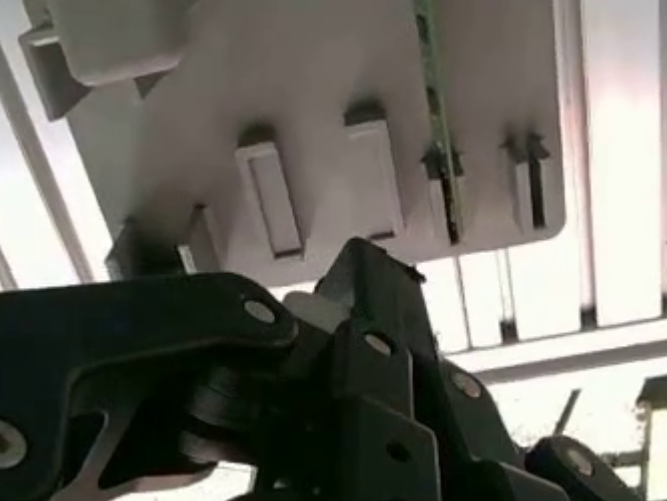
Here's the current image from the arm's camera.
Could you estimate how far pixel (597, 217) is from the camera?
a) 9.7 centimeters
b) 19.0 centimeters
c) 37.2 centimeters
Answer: c
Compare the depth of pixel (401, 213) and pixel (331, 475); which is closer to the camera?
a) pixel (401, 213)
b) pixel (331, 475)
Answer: b
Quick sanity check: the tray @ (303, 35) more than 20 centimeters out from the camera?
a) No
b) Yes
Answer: b
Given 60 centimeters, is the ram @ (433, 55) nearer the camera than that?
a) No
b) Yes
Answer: b
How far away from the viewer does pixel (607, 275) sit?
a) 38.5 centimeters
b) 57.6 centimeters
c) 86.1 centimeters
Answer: a
